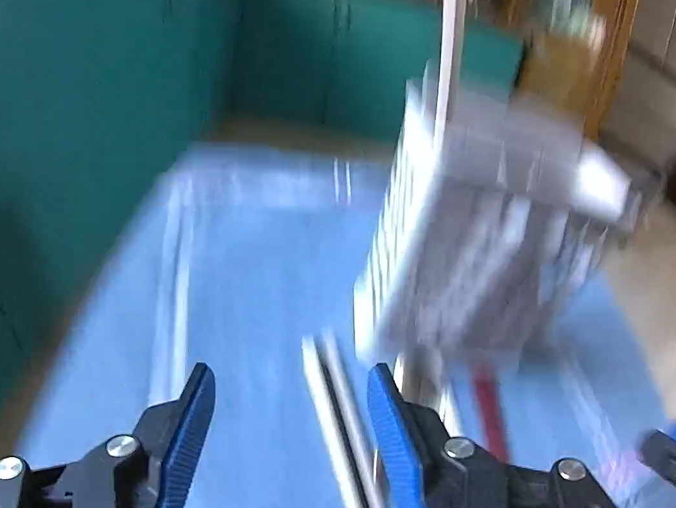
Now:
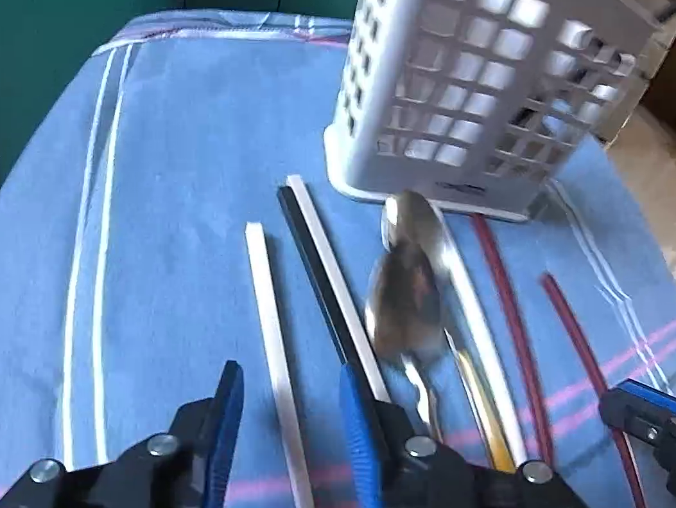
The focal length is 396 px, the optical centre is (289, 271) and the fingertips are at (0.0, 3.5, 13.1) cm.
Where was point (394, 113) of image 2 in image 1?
[410, 299]
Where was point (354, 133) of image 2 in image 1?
[376, 308]
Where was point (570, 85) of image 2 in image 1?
[559, 258]
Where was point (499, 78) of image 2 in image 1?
[497, 264]
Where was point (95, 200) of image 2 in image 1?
[166, 355]
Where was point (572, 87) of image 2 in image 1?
[560, 259]
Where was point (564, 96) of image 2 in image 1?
[554, 266]
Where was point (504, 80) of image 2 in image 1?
[501, 264]
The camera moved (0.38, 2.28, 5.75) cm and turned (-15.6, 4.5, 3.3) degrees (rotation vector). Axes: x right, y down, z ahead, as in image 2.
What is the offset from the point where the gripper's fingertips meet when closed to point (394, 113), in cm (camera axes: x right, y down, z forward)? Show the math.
Same point in image 1: (410, 299)
Lens distortion: too large to triangulate
Depth ~ 16.6 cm
Right of the camera ~ 4.8 cm
Down from the camera ~ -7.2 cm
From the fingertips = (right, down, depth) - fingertips = (4.8, -7.2, 16.6) - (0.0, 3.5, 13.1) = (4.8, -10.7, 3.5) cm
Between the fingers? no
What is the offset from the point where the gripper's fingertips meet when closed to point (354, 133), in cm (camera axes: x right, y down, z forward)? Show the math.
Same point in image 1: (376, 308)
Lens distortion: too large to triangulate
Depth ~ 18.6 cm
Right of the camera ~ 3.2 cm
Down from the camera ~ -6.8 cm
From the fingertips = (right, down, depth) - fingertips = (3.2, -6.8, 18.6) - (0.0, 3.5, 13.1) = (3.2, -10.3, 5.5) cm
Between the fingers? no
